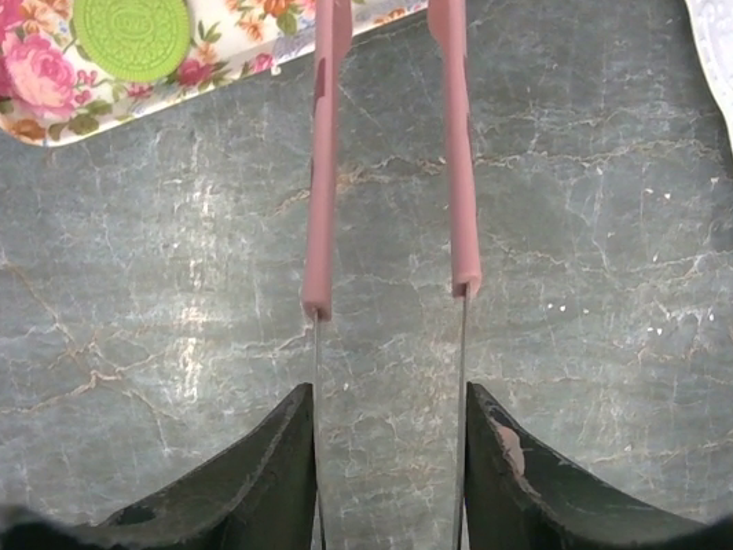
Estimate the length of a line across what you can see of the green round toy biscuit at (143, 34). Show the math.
Real size ≈ 4.3 cm
Edge pixels: (76, 34), (189, 34)
Apparent size = 189 − 76 = 113 px
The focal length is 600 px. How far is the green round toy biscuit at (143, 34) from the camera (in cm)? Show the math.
Depth = focal length × real size ÷ apparent size = 600 × 4.3 ÷ 113 = 22.8 cm
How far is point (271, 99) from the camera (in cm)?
26.1
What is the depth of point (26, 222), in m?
0.26
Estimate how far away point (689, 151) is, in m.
0.30
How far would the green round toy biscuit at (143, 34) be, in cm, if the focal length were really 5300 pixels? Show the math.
Depth = focal length × real size ÷ apparent size = 5300 × 4.3 ÷ 113 = 201.7 cm
